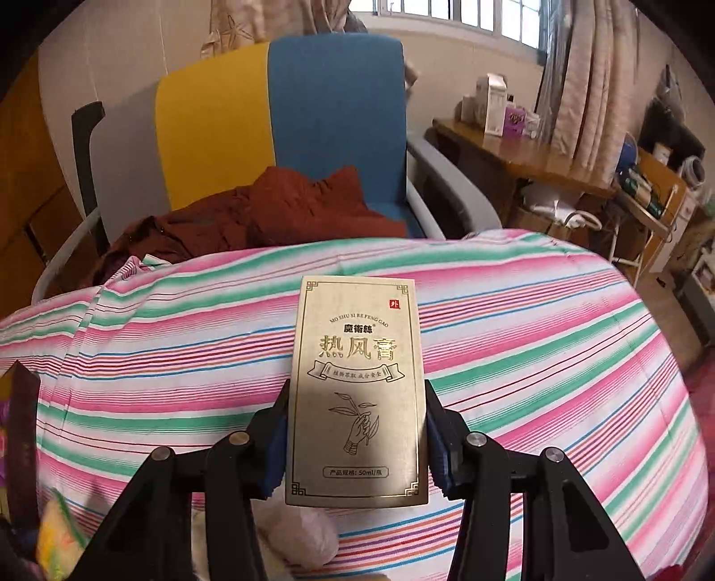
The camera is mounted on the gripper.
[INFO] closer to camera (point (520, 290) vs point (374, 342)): point (374, 342)
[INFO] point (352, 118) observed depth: 61.4 cm
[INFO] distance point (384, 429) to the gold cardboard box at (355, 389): 1.8 cm
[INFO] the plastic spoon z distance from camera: can't see any plastic spoon
